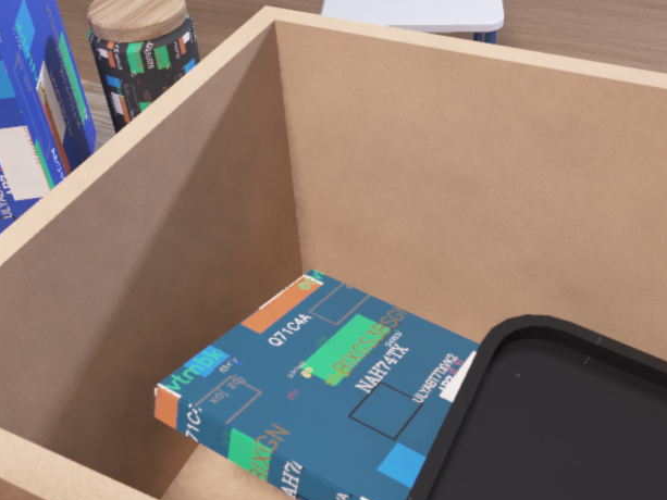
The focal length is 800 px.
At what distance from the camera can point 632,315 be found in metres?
0.464

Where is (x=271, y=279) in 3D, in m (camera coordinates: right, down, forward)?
(-0.041, 0.020, 0.530)

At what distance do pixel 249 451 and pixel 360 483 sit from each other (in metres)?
0.052

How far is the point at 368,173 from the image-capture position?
48.6 centimetres

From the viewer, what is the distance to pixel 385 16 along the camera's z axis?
1.912 meters

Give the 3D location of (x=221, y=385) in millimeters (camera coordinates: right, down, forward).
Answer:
(-54, 65, 380)

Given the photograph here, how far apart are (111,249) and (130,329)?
0.165 ft

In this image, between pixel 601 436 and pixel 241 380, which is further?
pixel 241 380

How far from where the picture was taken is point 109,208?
0.355 metres

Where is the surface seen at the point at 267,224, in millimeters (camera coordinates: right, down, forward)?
(-42, -16, 502)

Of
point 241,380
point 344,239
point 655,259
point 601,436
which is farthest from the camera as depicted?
point 344,239

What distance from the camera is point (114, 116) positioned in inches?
26.40

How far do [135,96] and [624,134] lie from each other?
397 mm

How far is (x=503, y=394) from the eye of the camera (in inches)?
14.27

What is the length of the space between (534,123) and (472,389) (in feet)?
0.483

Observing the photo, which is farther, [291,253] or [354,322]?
[291,253]

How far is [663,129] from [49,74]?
1.496ft

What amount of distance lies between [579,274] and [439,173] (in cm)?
10.0

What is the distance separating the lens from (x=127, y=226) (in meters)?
0.371

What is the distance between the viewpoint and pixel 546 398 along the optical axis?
1.190 feet

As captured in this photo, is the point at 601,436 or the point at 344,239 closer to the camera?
the point at 601,436

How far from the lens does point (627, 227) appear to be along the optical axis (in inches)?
16.84

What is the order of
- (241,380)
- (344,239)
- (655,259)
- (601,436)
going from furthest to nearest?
(344,239) → (655,259) → (241,380) → (601,436)
